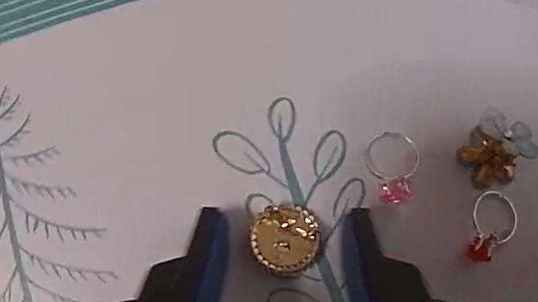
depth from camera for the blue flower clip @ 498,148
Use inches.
Around 5.5 inches.
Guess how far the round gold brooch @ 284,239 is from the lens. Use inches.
Maybe 4.9 inches.
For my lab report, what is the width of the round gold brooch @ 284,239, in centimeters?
Roughly 2.0 centimeters.
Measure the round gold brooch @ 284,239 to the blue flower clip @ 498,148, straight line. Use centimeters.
Best guess: 7.1 centimeters.
